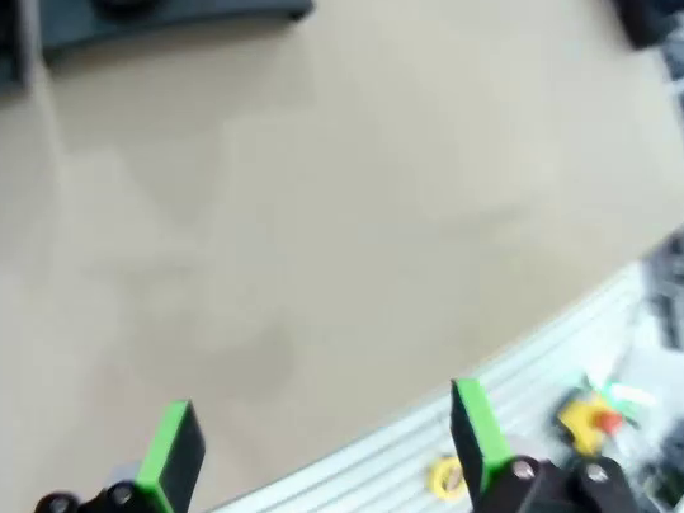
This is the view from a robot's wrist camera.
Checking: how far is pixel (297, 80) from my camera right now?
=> 15.2 inches
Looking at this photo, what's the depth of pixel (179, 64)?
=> 13.7 inches
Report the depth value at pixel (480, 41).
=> 18.7 inches
